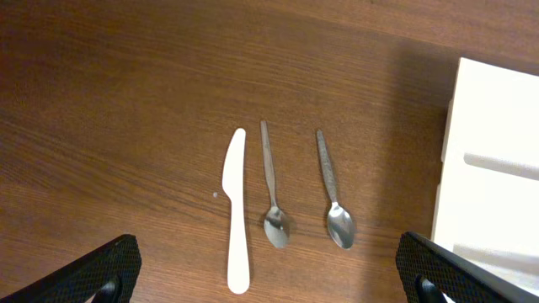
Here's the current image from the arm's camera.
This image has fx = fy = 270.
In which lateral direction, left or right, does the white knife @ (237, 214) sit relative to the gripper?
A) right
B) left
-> B) left
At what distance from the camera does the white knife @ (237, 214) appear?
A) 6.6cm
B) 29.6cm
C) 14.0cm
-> B) 29.6cm
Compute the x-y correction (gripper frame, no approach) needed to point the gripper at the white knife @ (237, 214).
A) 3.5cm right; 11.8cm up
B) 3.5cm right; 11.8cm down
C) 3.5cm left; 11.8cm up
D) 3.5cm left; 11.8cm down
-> D) 3.5cm left; 11.8cm down
